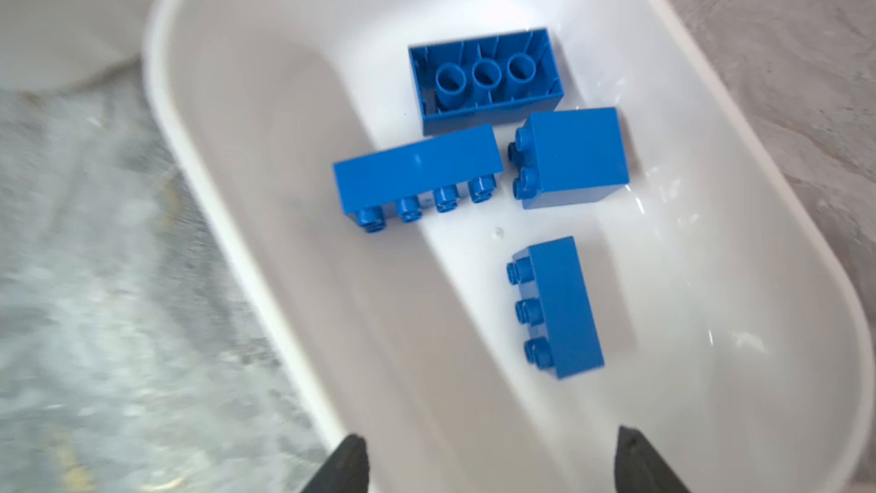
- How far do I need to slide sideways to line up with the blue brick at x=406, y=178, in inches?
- left by 1.1 inches
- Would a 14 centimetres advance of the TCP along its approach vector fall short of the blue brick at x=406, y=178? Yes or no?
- no
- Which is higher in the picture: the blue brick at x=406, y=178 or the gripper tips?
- the blue brick at x=406, y=178
